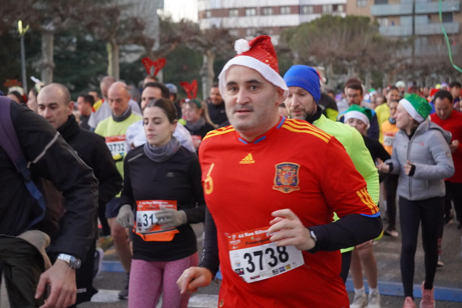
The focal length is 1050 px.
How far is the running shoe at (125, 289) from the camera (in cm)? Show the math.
Edge pixels: (126, 273), (124, 299)
True size across the line of sight ≈ 21.5 cm
Apparent size = √((126 - 124)² + (299 - 273)²) = 26 px
Depth = focal length × true size / apparent size = 1050 × 21.5 / 26 = 868.3 cm
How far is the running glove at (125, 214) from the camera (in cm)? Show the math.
Edge pixels: (125, 204), (125, 227)
True size across the line of sight ≈ 10.9 cm
Apparent size = 227 - 204 = 23 px
Depth = focal length × true size / apparent size = 1050 × 10.9 / 23 = 497.6 cm
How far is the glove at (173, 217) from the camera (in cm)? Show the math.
Edge pixels: (156, 218), (187, 218)
True size across the line of sight ≈ 14.5 cm
Apparent size = 187 - 156 = 31 px
Depth = focal length × true size / apparent size = 1050 × 14.5 / 31 = 491.1 cm
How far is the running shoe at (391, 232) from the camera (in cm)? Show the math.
Edge pixels: (383, 232), (398, 232)
True size across the line of sight ≈ 16.3 cm
Apparent size = 398 - 383 = 15 px
Depth = focal length × true size / apparent size = 1050 × 16.3 / 15 = 1141.0 cm
